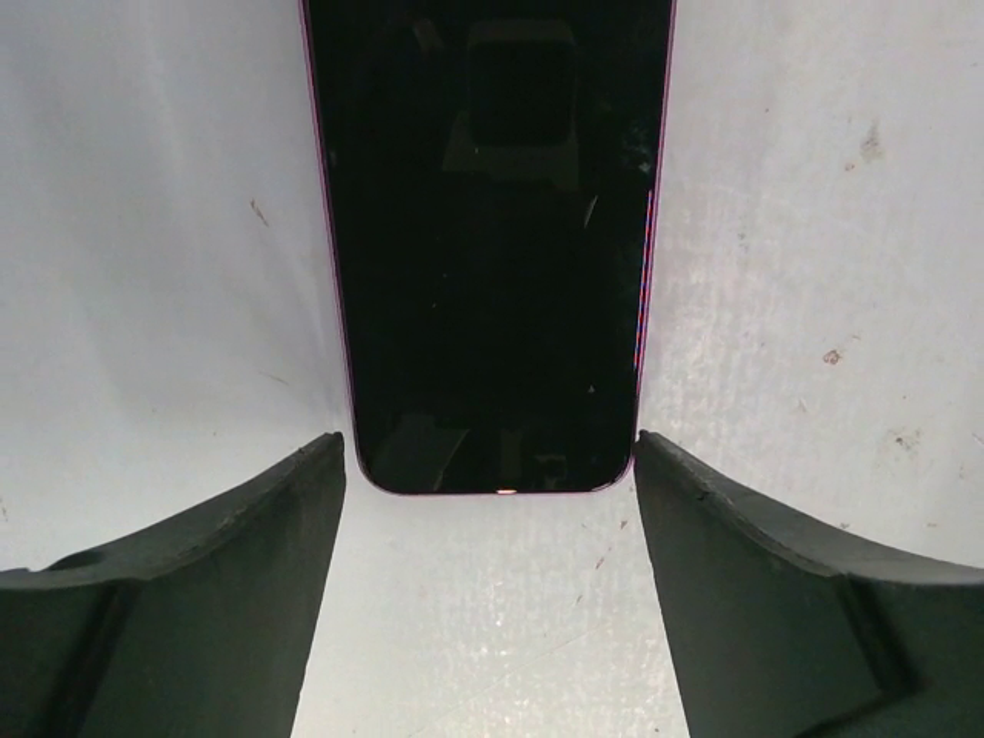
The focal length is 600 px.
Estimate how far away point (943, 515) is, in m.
0.17
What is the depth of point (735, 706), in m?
0.09
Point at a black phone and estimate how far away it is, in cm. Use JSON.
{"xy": [489, 129], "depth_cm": 12.5}
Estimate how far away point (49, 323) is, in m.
0.15
